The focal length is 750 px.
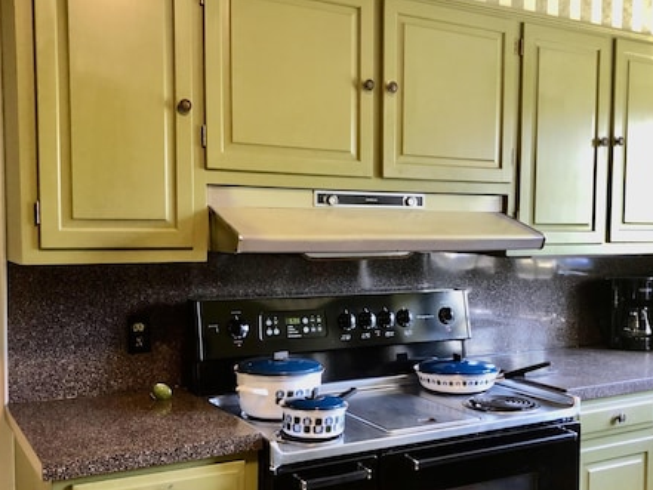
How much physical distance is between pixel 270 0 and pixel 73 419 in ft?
4.04

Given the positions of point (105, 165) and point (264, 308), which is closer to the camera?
point (105, 165)

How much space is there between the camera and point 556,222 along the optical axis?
259cm

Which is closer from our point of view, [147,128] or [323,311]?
[147,128]

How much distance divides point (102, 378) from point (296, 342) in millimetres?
579

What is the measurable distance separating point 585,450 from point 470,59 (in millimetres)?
1300

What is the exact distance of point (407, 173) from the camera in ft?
7.56

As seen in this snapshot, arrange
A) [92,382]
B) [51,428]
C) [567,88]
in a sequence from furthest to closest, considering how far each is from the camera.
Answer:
[567,88] → [92,382] → [51,428]

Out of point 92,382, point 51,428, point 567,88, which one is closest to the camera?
point 51,428

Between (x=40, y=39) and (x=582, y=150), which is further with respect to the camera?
(x=582, y=150)

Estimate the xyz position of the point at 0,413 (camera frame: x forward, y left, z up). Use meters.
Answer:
(2.08, 0.90, -0.47)

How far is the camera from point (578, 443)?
214 centimetres

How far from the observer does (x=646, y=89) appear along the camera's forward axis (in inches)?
108

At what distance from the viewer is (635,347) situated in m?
2.93

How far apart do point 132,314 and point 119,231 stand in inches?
15.1

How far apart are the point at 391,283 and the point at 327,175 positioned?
596 mm

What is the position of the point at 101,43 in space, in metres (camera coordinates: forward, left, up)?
(1.91, 0.56, 0.50)

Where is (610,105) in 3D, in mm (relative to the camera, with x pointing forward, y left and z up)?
(2675, -1029, 503)

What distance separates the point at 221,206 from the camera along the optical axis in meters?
2.06

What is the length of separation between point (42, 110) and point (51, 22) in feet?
0.69

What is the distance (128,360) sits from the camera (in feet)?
7.31

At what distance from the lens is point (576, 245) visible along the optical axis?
2.64 metres

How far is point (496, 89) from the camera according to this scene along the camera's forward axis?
8.04 feet
